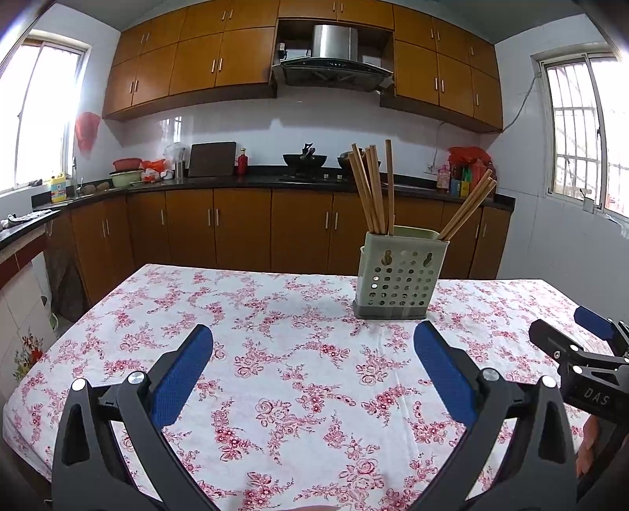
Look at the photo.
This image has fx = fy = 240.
Prompt: Any flowered tablecloth in view?
Response: yes

Prompt: Give the pixel coordinates of a pale green perforated utensil holder.
Response: [400, 275]

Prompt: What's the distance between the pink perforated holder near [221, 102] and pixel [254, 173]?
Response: I can't spot any pink perforated holder.

